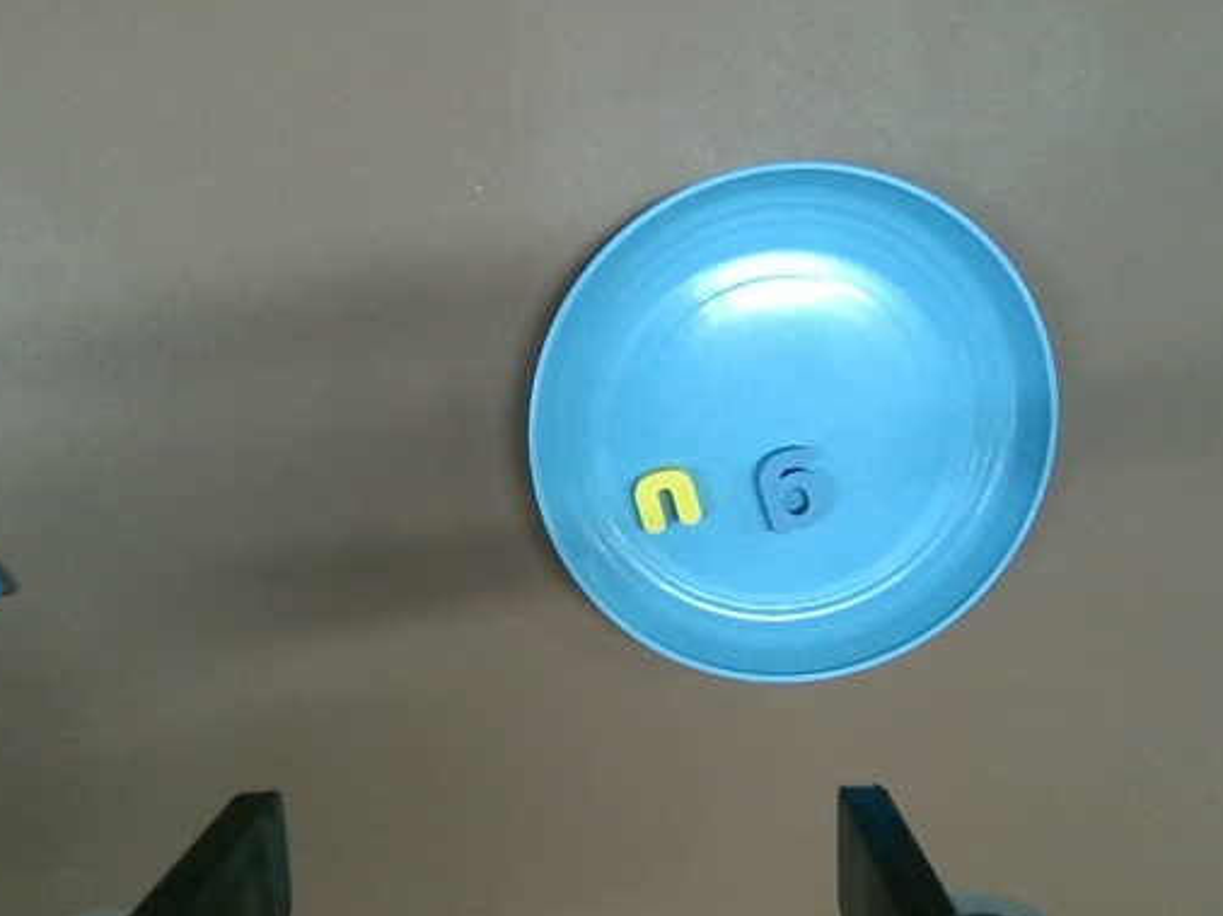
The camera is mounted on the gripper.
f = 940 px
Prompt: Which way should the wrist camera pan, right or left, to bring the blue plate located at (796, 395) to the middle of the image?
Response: Right

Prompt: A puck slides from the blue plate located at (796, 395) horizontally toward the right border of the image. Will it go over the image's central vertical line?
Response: No

